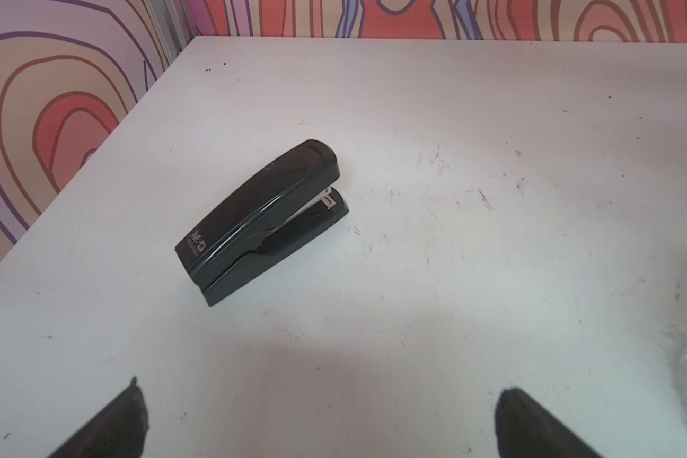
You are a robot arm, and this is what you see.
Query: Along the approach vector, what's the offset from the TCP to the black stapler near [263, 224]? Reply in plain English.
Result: About 103 mm along the axis.
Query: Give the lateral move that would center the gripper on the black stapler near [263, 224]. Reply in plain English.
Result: Looks like 29 mm left.
